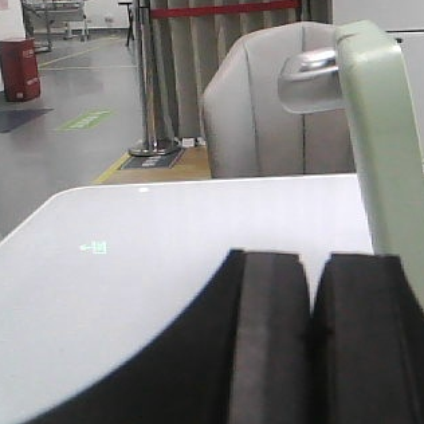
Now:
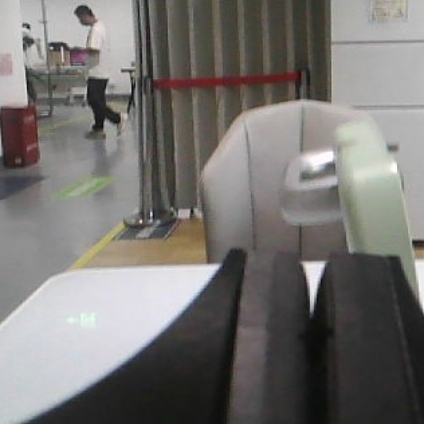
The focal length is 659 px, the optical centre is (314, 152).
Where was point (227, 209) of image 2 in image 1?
[230, 132]
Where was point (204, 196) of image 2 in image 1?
[206, 119]
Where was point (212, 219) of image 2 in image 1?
[215, 141]
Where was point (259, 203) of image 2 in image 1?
[262, 125]
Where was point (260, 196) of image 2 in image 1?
[263, 118]
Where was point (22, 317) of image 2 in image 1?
[28, 229]
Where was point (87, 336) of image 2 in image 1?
[95, 244]
